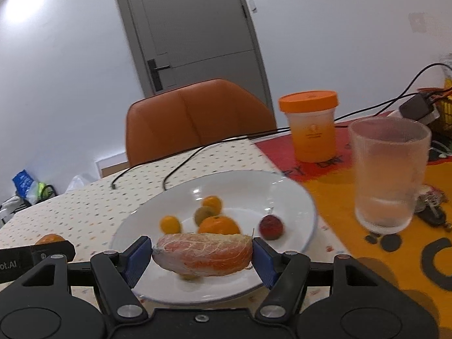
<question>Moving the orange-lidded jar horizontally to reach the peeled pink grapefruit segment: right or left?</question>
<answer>left</answer>
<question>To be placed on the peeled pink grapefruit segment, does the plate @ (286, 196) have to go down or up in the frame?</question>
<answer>down</answer>
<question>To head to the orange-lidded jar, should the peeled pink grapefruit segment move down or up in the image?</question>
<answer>up</answer>
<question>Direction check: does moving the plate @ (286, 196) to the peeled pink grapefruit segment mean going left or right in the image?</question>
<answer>left</answer>
